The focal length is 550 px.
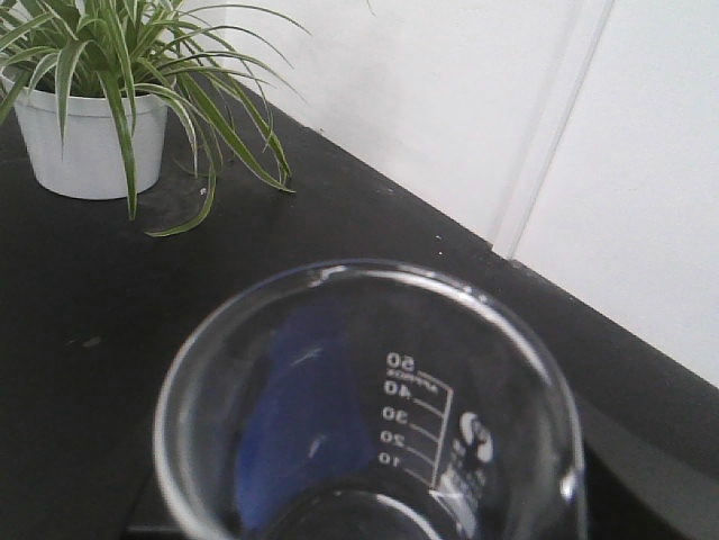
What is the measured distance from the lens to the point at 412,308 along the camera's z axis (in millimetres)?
112

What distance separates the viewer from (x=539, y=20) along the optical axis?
25.69 inches

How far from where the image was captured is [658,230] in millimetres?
605

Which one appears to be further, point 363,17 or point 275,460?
point 363,17

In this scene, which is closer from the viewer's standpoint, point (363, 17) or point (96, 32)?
point (96, 32)

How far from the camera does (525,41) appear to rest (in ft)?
2.202

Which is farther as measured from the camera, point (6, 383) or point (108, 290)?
point (108, 290)

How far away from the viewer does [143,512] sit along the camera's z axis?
7.7 cm

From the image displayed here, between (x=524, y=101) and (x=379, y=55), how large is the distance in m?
0.263

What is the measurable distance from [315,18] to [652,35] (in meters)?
0.552

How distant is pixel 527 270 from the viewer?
2.410 ft

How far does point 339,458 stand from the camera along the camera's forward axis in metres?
0.118

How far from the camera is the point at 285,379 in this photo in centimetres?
11.1

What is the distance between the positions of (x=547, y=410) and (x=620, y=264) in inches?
24.12

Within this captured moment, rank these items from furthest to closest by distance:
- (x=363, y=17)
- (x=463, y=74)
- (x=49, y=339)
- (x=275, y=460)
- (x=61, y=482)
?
(x=363, y=17) > (x=463, y=74) > (x=49, y=339) > (x=61, y=482) > (x=275, y=460)

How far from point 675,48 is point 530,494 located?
593 millimetres

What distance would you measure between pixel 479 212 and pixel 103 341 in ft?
1.652

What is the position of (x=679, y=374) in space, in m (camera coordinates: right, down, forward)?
(0.345, 0.133, 0.611)

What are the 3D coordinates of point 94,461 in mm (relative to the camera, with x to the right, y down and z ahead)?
(-189, 149, 397)

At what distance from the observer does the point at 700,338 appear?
1.967 ft

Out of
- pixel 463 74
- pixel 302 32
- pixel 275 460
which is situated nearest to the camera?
pixel 275 460

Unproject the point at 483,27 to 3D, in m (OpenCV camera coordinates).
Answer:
(0.155, -0.284, 0.708)
